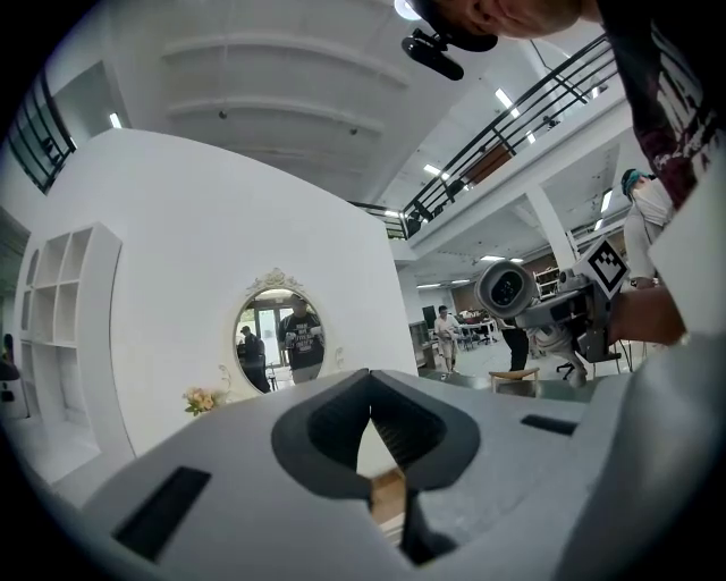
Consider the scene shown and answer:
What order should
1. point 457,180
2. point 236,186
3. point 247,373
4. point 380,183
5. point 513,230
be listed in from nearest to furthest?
1. point 247,373
2. point 236,186
3. point 457,180
4. point 513,230
5. point 380,183

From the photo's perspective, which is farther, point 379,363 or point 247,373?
point 379,363

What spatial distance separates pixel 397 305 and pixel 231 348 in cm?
98.6

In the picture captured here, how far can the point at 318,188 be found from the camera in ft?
3.722

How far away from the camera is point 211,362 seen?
0.595 m

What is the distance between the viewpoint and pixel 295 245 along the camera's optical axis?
0.930 m

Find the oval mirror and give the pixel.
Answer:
[280, 334]

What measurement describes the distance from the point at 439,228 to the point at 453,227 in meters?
0.289

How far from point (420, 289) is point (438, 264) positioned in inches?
50.49

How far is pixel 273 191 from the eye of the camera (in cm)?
96.3

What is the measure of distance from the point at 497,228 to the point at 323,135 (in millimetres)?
4328

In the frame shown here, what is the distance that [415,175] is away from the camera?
15.226ft

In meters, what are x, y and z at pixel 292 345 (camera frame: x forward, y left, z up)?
(0.813, 0.372, -0.292)

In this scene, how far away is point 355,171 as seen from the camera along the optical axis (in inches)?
172.12

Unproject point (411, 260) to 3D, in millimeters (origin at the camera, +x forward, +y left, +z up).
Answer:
(3524, -980, 596)

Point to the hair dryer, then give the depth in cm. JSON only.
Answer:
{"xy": [507, 289], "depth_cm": 18.2}

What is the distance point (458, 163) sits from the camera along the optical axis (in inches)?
103.89

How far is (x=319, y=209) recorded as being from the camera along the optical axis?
107.9 cm
